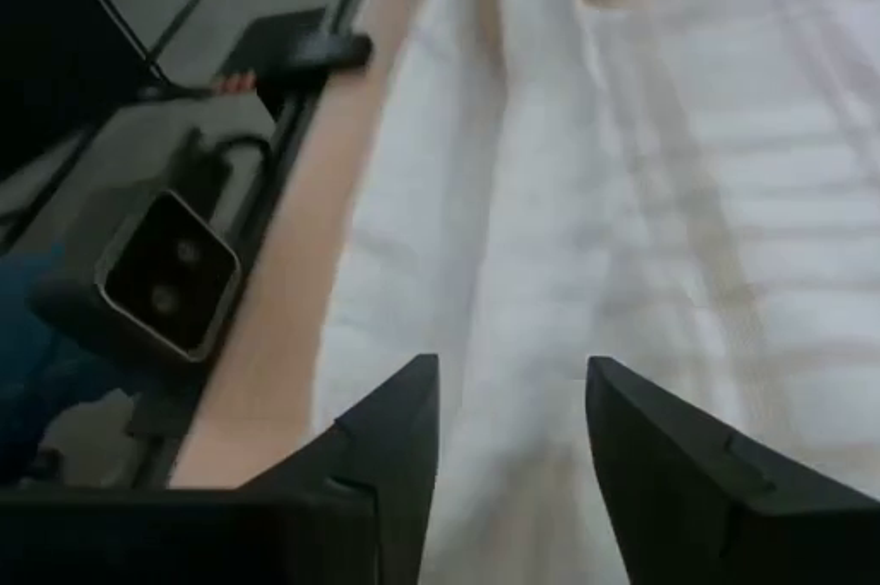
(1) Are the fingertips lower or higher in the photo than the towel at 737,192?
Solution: lower
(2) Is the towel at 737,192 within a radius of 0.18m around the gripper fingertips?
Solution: yes
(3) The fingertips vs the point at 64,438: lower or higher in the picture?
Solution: higher
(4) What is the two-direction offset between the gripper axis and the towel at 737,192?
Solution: right by 0.076m, up by 0.020m
